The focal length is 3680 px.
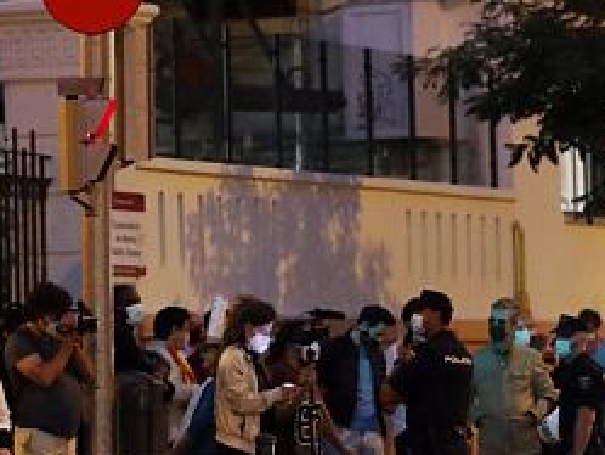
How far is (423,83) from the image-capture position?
3129 centimetres

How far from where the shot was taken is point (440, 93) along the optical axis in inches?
1194

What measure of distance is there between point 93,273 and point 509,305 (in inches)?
173

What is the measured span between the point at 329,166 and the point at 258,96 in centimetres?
130

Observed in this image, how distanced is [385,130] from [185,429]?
36.5 feet

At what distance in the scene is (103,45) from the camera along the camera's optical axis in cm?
2073

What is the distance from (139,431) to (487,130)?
1231cm

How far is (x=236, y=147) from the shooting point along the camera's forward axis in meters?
29.8

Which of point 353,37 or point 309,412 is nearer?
point 309,412

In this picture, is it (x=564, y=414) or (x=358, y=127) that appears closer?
(x=564, y=414)

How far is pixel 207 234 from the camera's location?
27.6 m

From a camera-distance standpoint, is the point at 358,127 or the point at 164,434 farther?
the point at 358,127

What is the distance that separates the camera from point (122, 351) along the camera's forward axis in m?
21.4

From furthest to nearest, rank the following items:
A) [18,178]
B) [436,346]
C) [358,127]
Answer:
1. [358,127]
2. [18,178]
3. [436,346]

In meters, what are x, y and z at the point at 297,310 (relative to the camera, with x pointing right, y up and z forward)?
(-0.04, -0.66, 29.24)

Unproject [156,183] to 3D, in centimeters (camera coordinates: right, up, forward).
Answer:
(-106, 32, 2676)

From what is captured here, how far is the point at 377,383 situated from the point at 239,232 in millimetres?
5209

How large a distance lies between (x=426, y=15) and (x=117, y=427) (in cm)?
1227

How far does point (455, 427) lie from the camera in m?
19.8

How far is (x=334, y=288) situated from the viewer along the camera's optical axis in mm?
29992

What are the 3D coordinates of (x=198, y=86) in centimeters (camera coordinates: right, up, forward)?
(-83, 112, 2926)

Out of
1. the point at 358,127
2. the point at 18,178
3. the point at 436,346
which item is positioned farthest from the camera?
the point at 358,127

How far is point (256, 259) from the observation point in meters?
28.6
